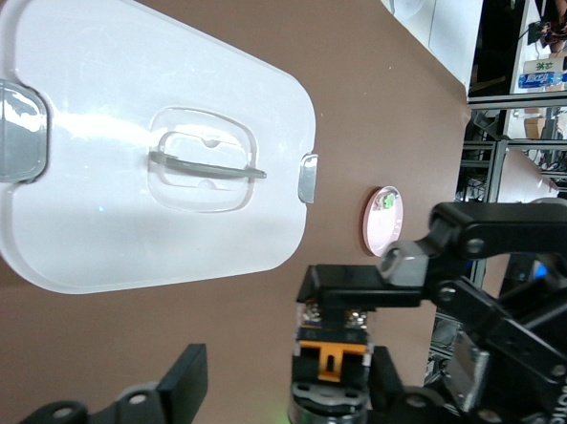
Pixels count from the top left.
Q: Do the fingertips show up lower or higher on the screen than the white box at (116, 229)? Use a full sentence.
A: The fingertips are lower in the frame.
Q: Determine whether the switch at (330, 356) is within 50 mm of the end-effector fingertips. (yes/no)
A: yes
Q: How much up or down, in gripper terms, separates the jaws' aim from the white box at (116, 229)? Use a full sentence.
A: From the hand camera's perspective, the white box at (116, 229) is offset from the gripper centerline by 53 mm up.
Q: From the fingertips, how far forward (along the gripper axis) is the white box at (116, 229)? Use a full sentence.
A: Along the gripper's pointing direction, the white box at (116, 229) lies ahead of the fingertips by 146 mm.
